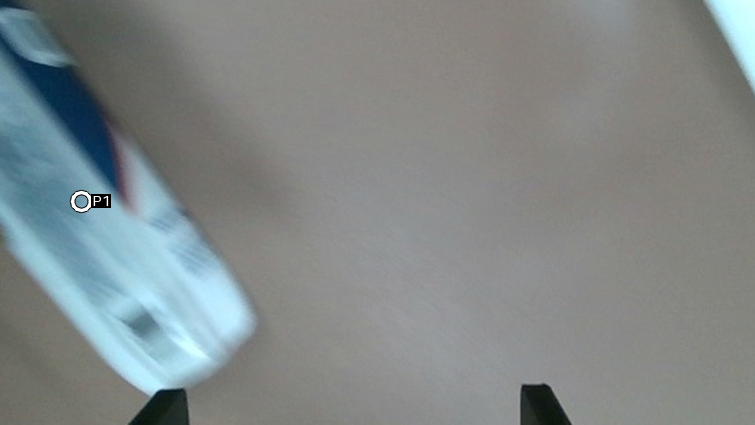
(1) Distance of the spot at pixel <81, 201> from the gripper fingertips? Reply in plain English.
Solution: Straight-line range from the fingertips to the spot at pixel <81, 201>: 17.8 cm.
